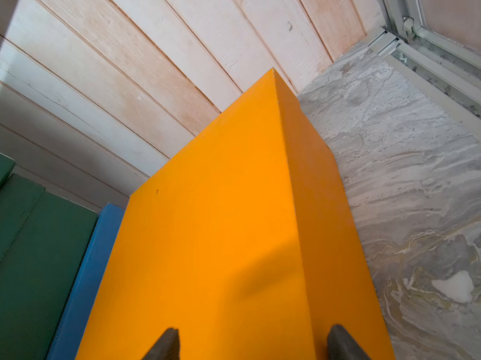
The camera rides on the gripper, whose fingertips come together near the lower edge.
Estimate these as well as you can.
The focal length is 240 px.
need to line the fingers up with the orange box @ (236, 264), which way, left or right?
Measured against the claw, the orange box lies left.

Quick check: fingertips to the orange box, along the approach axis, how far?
The fingertips would come level with the orange box after a forward move of 48mm.

